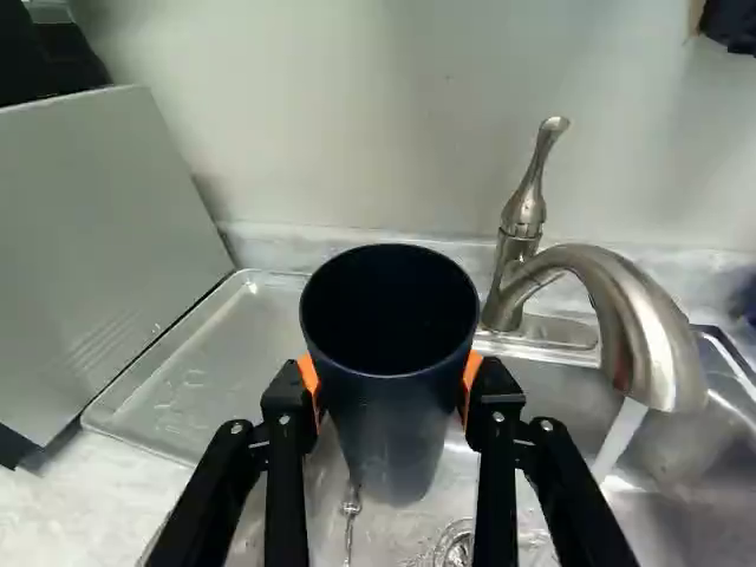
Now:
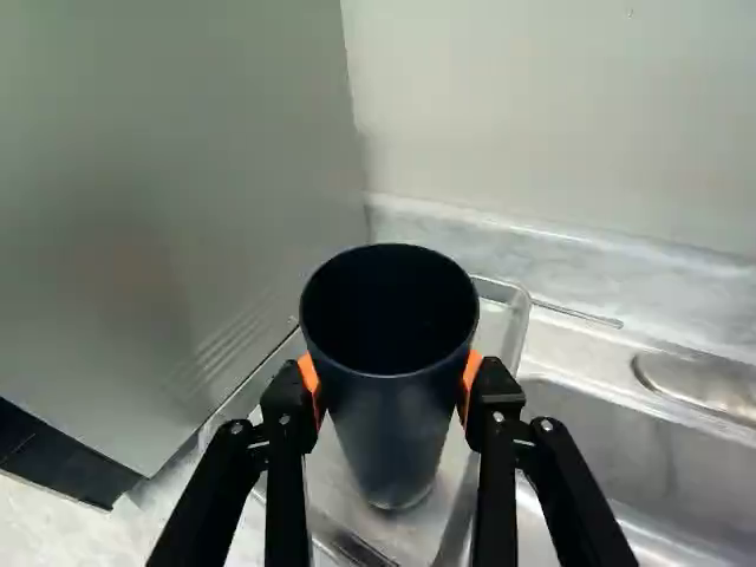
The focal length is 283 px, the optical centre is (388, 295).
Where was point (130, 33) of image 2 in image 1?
out of view
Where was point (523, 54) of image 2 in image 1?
[297, 119]
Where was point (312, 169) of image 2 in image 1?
[154, 209]
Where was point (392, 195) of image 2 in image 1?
[245, 221]
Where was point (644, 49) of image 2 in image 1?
[361, 112]
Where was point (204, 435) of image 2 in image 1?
[86, 417]
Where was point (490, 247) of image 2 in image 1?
[323, 249]
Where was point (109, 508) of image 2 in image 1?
[12, 470]
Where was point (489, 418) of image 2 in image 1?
on the gripper
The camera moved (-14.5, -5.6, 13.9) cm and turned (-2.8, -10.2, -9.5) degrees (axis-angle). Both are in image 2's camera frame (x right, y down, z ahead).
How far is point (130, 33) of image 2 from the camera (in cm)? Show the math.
Same point in image 1: out of view, so can't triangulate
Depth ≈ 13.9 cm
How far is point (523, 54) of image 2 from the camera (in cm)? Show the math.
Same point in image 1: (297, 119)
Lens distortion: small
With the camera's turn undone = (297, 119) rotated by (2.8, 10.2, 9.5) degrees = (379, 97)
Disparity in x = 379 − 523 = -144 px
Pixels from centre = 379 − 388 = -9 px
Depth = (focal length × move right − pixels from centre × move ahead) ÷ disparity = (283 × (-14.5) − (-9) × 13.9) ÷ (-144) = (-4103.5 − (-125.1)) ÷ (-144) = -3978.4 ÷ (-144) = 27.6 cm
